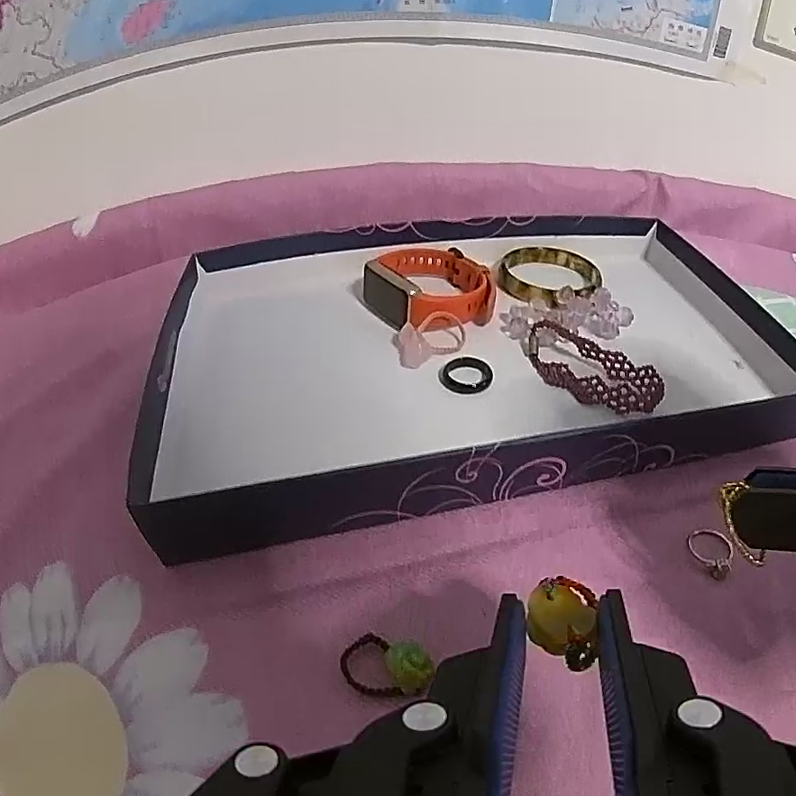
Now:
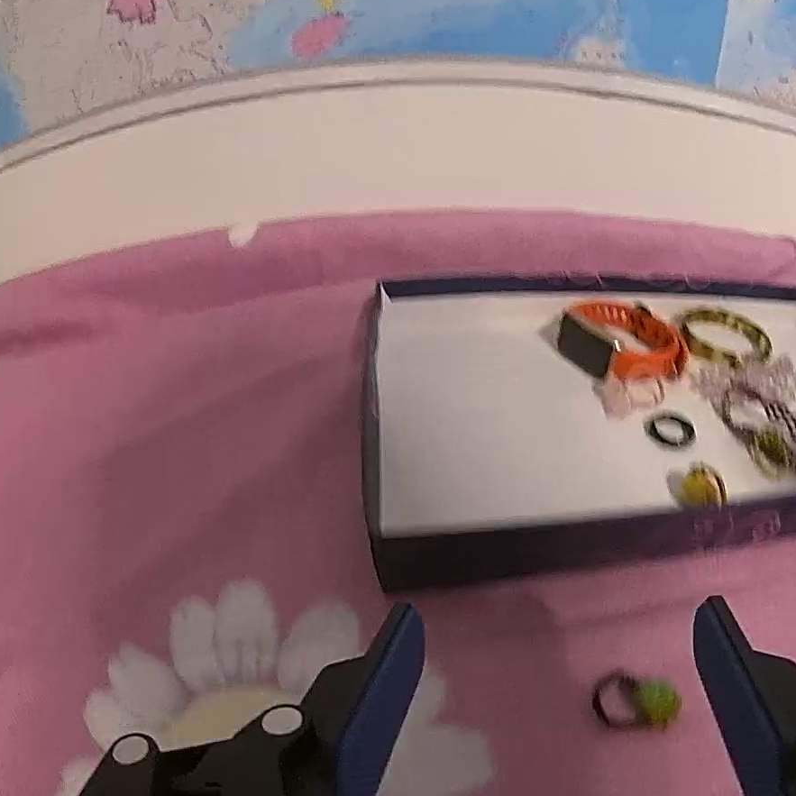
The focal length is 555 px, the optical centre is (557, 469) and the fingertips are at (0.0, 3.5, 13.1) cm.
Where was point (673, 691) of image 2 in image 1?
[424, 652]
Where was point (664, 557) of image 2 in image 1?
[441, 509]
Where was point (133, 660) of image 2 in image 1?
out of view
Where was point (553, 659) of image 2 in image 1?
[312, 621]
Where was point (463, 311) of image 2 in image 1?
[280, 273]
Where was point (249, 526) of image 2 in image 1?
[58, 508]
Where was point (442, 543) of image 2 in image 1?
[190, 506]
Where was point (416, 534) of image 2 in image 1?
[162, 498]
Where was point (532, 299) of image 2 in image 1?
[348, 255]
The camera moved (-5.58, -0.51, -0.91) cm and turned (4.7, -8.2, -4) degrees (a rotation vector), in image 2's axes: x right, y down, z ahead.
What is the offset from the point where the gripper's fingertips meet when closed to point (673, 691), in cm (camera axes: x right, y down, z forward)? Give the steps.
In image 1: (424, 652)
Lens distortion: too large to triangulate
Depth ≈ 15.9 cm
Right of the camera ≈ 3.6 cm
Down from the camera ≈ 6.9 cm
Offset = (right, down, depth) − fingertips = (3.6, 6.9, 15.9) − (0.0, 3.5, 13.1) = (3.6, 3.4, 2.8) cm
If I closed now, would that point be between the fingertips? no
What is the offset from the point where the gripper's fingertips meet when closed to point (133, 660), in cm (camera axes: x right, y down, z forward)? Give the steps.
In image 1: out of view, so can't triangulate
Depth ≈ 13.8 cm
Right of the camera ≈ -14.3 cm
Down from the camera ≈ 6.4 cm
Offset = (right, down, depth) − fingertips = (-14.3, 6.4, 13.8) − (0.0, 3.5, 13.1) = (-14.3, 2.9, 0.7) cm
If I closed now, would that point be between the fingertips? no
